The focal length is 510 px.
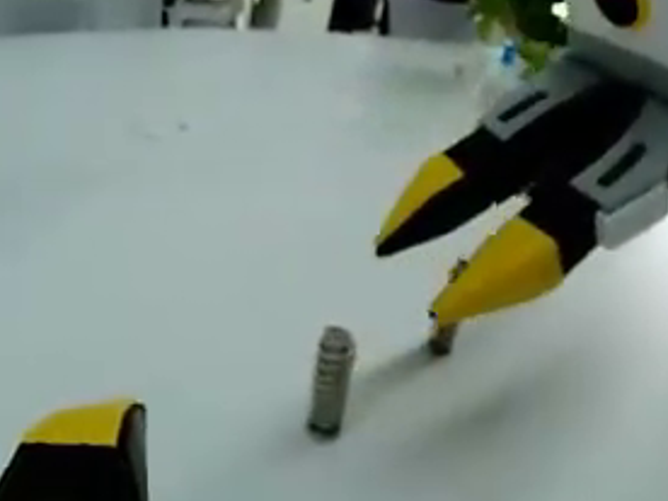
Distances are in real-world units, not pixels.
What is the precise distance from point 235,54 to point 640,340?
2.730ft

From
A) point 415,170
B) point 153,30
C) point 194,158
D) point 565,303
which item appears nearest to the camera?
point 565,303

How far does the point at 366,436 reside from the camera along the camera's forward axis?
0.228 meters

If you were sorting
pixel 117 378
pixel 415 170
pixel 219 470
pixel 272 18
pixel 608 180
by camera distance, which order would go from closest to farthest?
pixel 608 180, pixel 219 470, pixel 117 378, pixel 415 170, pixel 272 18

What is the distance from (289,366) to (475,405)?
9.7 centimetres

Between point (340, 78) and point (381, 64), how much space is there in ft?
0.700

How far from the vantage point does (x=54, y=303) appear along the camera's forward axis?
26.6cm

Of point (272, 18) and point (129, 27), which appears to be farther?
point (272, 18)

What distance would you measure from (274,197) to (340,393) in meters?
0.240

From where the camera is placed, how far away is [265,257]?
1.131ft

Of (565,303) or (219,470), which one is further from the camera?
(565,303)

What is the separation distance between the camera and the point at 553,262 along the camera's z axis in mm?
174

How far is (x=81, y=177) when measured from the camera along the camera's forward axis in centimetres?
39.5

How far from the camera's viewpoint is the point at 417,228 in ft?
0.644

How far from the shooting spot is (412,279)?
1.131ft

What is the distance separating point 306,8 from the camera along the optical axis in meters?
2.992

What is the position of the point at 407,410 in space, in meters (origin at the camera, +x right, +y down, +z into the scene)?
(0.033, 0.079, 0.243)

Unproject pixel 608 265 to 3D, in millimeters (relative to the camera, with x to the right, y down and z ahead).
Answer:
(230, 18, 390)

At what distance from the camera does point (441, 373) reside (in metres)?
0.269

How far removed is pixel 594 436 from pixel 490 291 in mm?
125

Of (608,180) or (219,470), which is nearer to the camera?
(608,180)

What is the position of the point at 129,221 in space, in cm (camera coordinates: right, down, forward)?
(-15.0, -1.7, 35.4)

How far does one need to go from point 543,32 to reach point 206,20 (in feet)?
7.562
